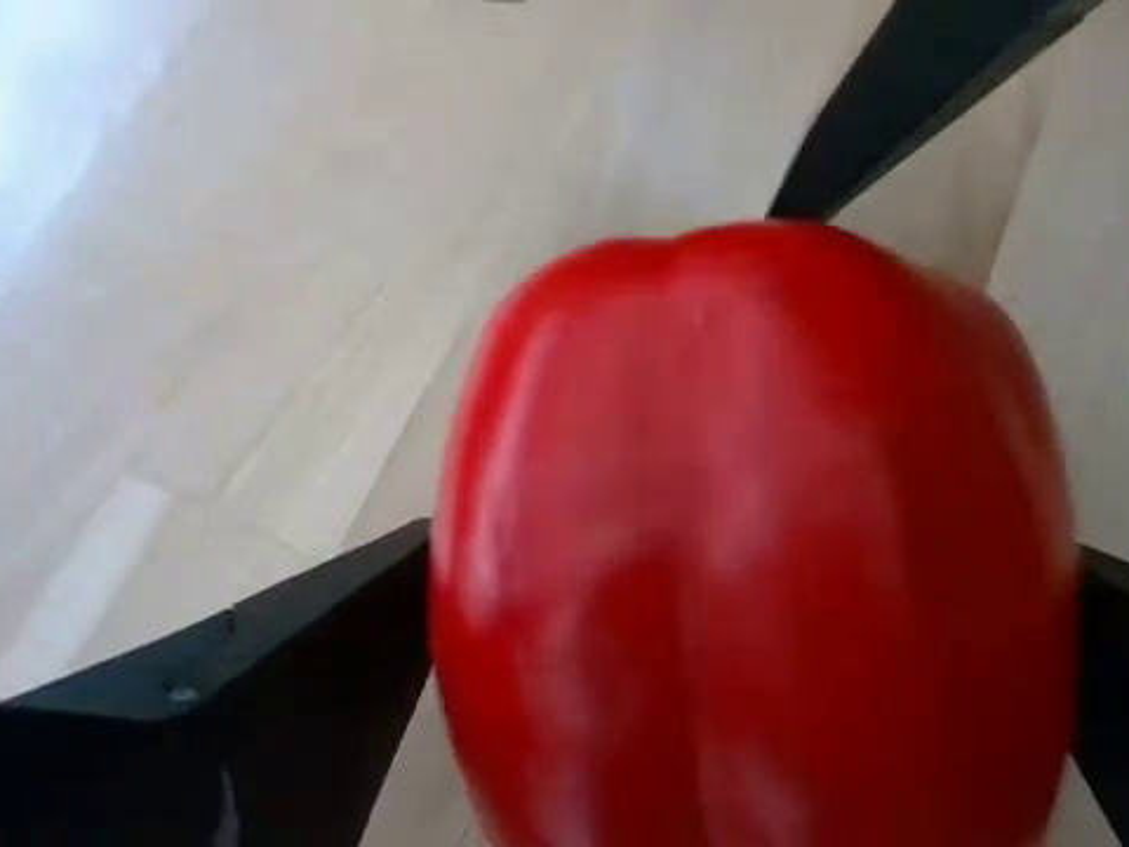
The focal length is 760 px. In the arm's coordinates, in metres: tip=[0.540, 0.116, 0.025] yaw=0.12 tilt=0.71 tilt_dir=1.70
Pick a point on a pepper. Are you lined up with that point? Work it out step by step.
Pepper: at (751, 492)
Where the gripper would land if it went straight down: (709, 564)
Offset right in the image ≈ 0.000 m
Offset up in the image ≈ -0.002 m
Image right, in the arm's axes = (cos(yaw), sin(yaw)) = (cos(0.12), sin(0.12)) = (0.993, 0.120)
Image up, in the arm's axes = (-sin(yaw), cos(yaw)) = (-0.120, 0.993)
Move = offset right × image right + offset up × image up = 0.000 × (0.993, 0.120) + (-0.002) × (-0.120, 0.993) = (0.000, -0.002) m
Goal = tip + move = (0.540, 0.116) + (0.000, -0.002) = (0.540, 0.114) m
Distance to move = √(0.000² + (-0.002)²) = 0.002 m
Lined up (within 0.02 m)? 0.002 < 0.02, so yes
